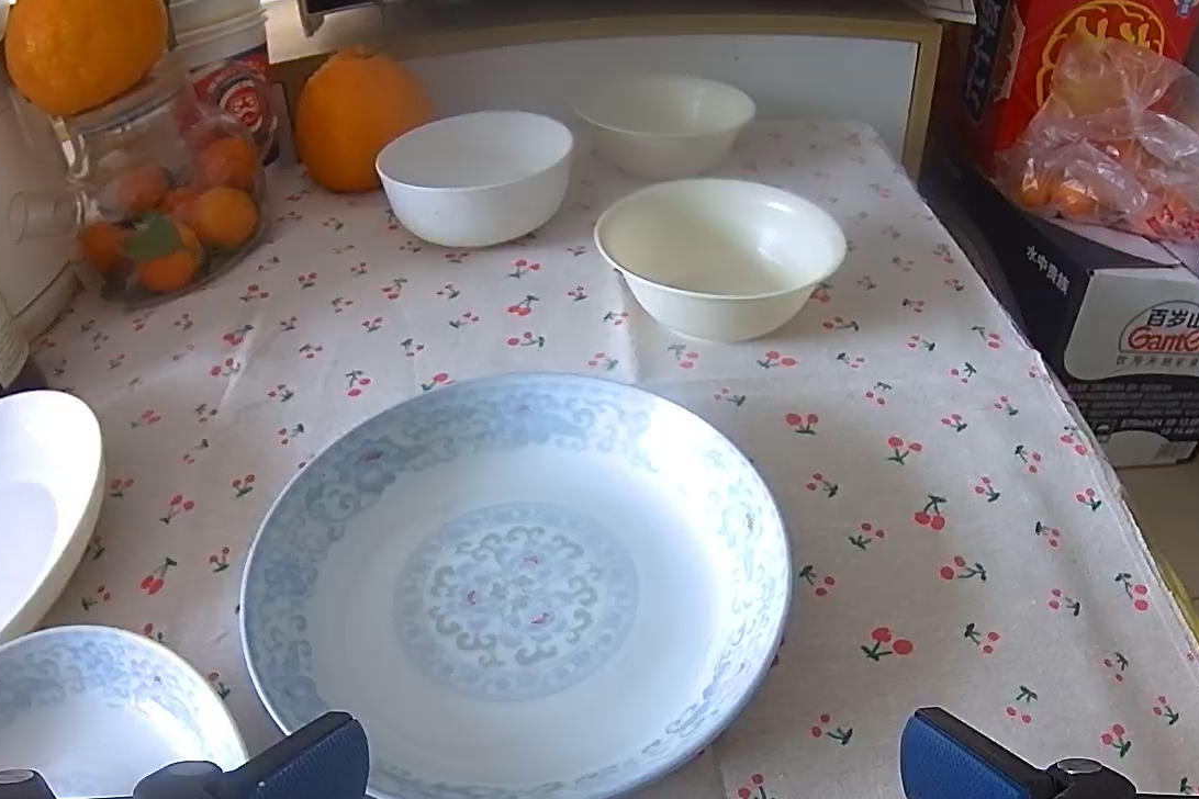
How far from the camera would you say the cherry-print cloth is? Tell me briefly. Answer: Maybe 28.0 centimetres.
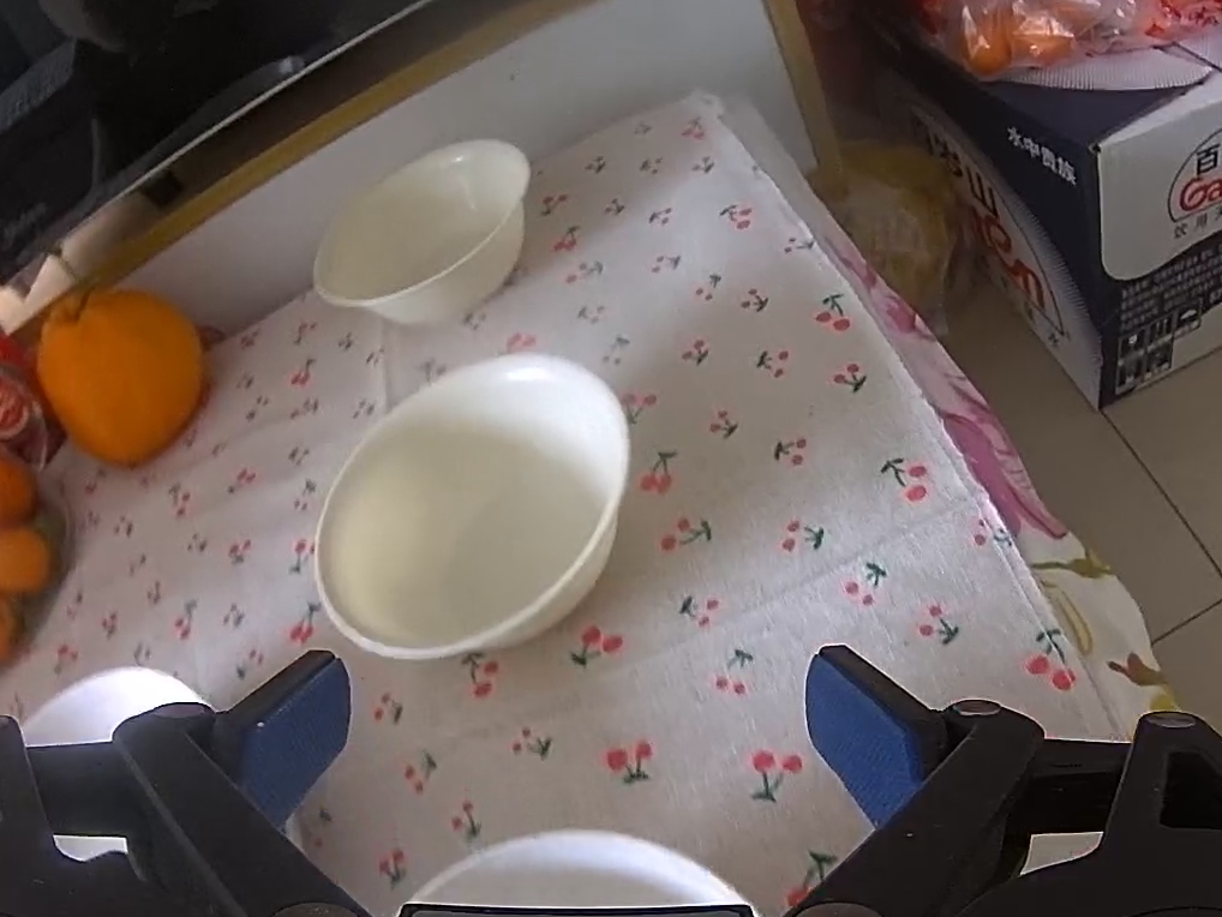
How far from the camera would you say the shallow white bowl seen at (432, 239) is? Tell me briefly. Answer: Maybe 44.6 centimetres.
